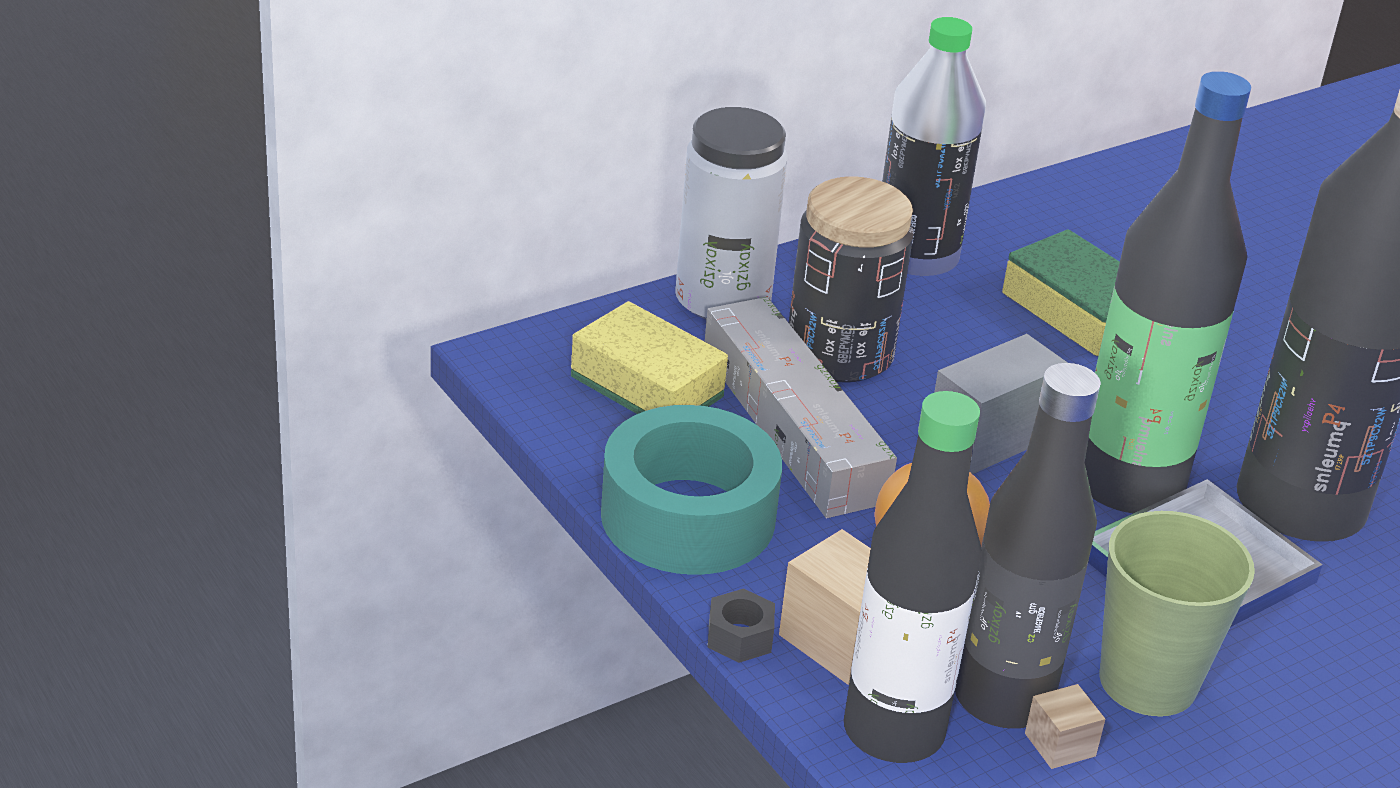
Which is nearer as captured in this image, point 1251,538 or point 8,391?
point 1251,538

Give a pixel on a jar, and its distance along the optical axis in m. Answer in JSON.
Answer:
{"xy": [730, 209], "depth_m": 1.537}

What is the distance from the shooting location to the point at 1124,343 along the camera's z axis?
4.578ft

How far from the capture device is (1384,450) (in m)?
1.419

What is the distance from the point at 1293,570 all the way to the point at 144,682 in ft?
4.217

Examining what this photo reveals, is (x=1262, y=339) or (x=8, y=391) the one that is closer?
(x=1262, y=339)

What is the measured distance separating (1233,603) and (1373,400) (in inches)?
8.41

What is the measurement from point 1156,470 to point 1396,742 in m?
0.235

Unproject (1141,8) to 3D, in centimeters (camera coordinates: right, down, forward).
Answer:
(43.1, -37.6, 215.0)

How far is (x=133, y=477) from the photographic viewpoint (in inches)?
99.35

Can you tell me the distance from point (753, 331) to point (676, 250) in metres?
0.464

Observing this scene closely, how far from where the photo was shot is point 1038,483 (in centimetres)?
119.7

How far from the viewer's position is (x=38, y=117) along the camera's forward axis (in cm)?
315.1

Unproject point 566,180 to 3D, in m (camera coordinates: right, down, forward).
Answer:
(-0.113, -0.180, 1.860)

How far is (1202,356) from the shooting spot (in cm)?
138.6

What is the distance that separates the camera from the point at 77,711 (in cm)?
222.2

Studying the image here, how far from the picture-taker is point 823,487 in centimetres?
142.3

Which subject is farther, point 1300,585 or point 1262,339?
point 1262,339
